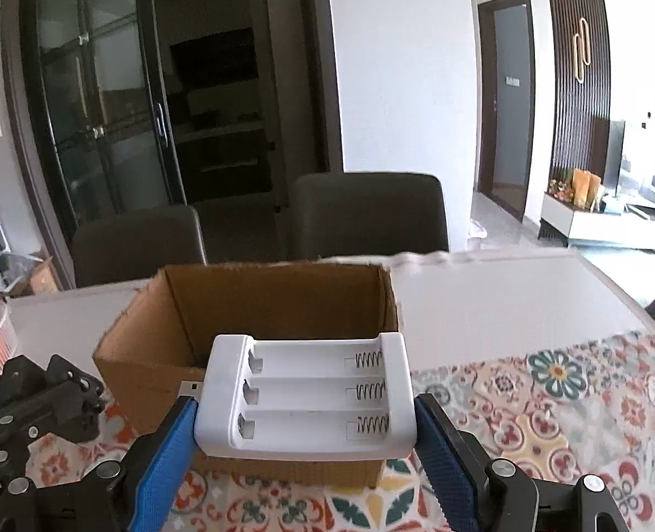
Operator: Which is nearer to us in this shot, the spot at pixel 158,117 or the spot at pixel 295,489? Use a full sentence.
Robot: In the depth comparison of the spot at pixel 158,117 and the spot at pixel 295,489, the closer one is the spot at pixel 295,489.
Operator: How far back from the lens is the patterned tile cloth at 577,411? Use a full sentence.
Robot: The camera is separated from the patterned tile cloth at 577,411 by 30.8 cm.
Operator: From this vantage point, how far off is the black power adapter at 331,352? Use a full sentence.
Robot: I can't tell, because I don't see any black power adapter.
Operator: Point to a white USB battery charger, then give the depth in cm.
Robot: 308,397, 11.3 cm
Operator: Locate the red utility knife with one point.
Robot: There isn't a red utility knife in this view.
